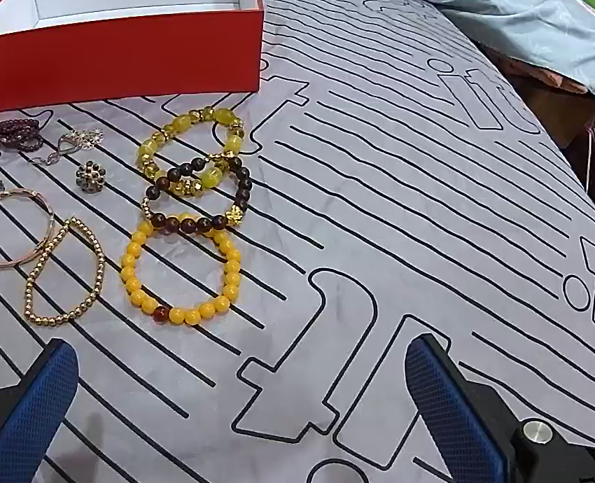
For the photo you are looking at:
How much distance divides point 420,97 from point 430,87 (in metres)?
0.024

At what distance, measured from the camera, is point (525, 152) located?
0.310 metres

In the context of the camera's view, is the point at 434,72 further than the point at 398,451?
Yes

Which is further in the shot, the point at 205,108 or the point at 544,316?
the point at 205,108

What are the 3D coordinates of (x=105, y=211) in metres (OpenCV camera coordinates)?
(-0.108, -0.017, 0.229)

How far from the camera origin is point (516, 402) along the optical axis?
0.622 feet

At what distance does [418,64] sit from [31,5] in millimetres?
395

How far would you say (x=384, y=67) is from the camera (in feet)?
1.160

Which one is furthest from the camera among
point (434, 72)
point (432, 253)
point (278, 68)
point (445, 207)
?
point (434, 72)

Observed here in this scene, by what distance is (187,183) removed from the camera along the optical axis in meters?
0.240

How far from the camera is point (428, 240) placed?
0.801 ft

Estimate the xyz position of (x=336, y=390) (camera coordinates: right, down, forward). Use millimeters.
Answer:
(18, 66, 184)

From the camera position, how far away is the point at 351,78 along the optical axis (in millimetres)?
335

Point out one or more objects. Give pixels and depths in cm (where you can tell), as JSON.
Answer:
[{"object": "gold bangle", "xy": [11, 229]}, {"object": "dark bead bracelet", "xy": [199, 197]}, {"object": "empty red box", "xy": [115, 64], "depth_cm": 26.3}, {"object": "orange bead bracelet", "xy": [181, 274]}, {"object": "yellow bracelet", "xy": [192, 141]}, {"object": "gold bead bracelet", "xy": [66, 272]}]

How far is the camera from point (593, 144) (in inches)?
30.78

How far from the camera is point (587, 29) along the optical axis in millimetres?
555

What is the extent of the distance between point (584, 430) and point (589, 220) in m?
0.162

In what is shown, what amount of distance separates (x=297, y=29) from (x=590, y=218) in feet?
1.012
